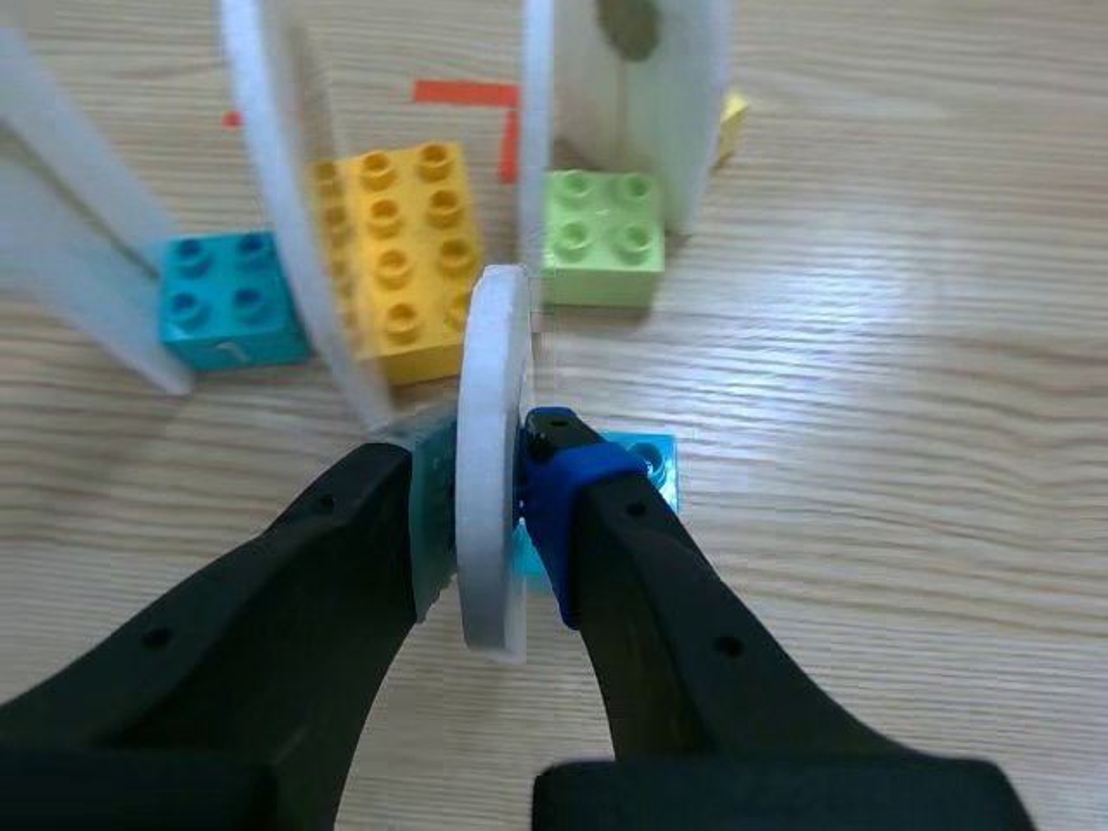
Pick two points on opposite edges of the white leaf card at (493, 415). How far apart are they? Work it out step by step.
True span ≈ 6.0 cm
Edges: (489, 656), (496, 265)
Span in pixels = √((496 - 489)² + (656 - 265)²) = 391 px
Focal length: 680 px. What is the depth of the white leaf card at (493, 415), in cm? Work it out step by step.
Depth = focal length · true span / span in pixels = 680 · 6.0 / 391 = 10.4 cm
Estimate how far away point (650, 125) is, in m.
0.181
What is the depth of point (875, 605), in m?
0.171
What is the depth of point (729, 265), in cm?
20.4
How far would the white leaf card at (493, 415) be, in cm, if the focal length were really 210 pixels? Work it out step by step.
Depth = focal length · true span / span in pixels = 210 · 6.0 / 391 = 3.2 cm
